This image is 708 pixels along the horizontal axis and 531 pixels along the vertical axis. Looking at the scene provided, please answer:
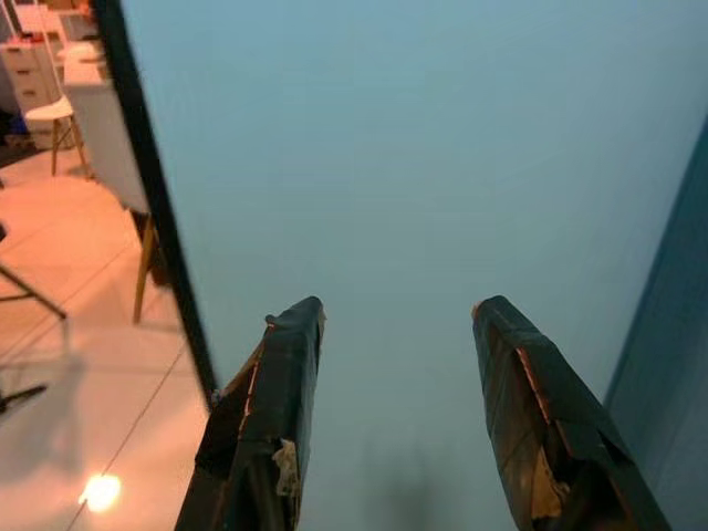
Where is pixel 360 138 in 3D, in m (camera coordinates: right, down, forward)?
(0.004, -0.087, 0.324)

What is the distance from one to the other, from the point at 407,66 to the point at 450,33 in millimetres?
33

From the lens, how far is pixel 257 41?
296mm

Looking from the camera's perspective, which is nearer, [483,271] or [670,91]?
[670,91]

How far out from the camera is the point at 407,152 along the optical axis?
12.83 inches

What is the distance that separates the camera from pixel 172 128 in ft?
1.097

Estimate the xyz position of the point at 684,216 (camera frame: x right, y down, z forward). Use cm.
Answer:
(23.9, -3.1, 32.3)

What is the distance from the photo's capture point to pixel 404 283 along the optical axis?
15.03 inches

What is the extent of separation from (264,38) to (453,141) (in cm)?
14.5

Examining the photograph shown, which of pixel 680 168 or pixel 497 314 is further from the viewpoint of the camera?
pixel 680 168

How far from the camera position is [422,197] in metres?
0.343

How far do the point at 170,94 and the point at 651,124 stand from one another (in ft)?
1.097

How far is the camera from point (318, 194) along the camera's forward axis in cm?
34.9

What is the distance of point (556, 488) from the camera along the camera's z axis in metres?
0.066

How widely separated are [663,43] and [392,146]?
17.9 cm

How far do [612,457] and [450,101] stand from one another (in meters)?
0.279

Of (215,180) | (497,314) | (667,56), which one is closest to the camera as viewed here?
(497,314)

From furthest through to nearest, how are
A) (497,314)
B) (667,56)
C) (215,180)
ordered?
(215,180) > (667,56) > (497,314)

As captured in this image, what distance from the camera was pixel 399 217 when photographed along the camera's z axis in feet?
1.156

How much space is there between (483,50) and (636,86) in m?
0.103

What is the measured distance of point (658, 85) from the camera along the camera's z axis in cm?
29.0

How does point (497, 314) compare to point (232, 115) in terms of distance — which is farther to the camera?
point (232, 115)

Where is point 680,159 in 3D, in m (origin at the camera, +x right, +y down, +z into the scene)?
(0.227, -0.069, 0.310)
